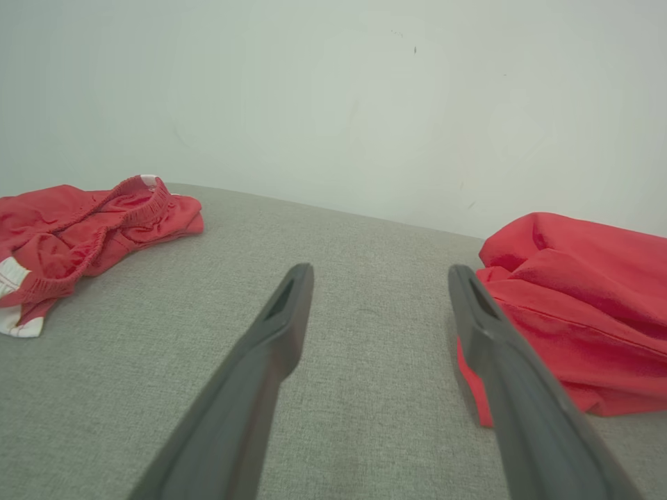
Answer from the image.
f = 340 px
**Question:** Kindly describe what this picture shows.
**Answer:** The picture shows two gripper fingers extending over a grey, fabric-like surface, with a crumpled red cloth item on either side and a pale wall behind.

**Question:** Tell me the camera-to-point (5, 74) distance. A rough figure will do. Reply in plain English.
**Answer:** About 27 in.

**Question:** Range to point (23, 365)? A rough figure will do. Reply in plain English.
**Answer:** Maybe 9 in.

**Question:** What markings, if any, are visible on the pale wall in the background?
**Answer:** The wall bears a few small, faint scuffs, including a short dark mark near the top.

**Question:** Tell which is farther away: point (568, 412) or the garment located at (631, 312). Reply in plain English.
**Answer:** Farther: the garment located at (631, 312)

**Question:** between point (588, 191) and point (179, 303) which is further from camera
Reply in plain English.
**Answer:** Probably point (588, 191).

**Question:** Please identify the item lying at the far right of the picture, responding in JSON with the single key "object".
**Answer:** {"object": "crumpled red fabric"}

